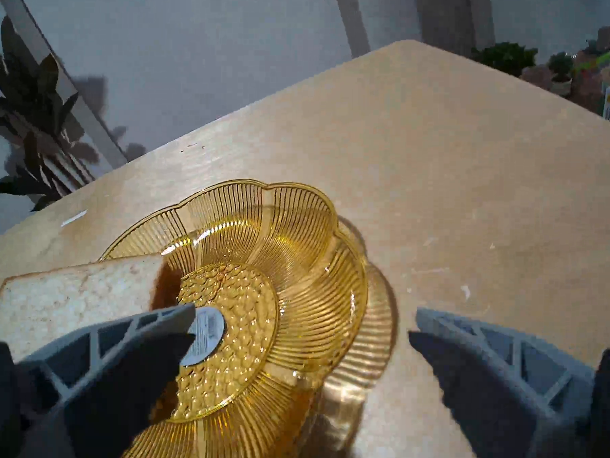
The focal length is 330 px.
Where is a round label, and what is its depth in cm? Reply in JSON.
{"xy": [207, 329], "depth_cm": 19.8}
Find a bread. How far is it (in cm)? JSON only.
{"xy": [38, 308], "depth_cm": 19.8}
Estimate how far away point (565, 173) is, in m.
0.190
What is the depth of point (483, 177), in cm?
21.4
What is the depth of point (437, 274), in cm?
17.6
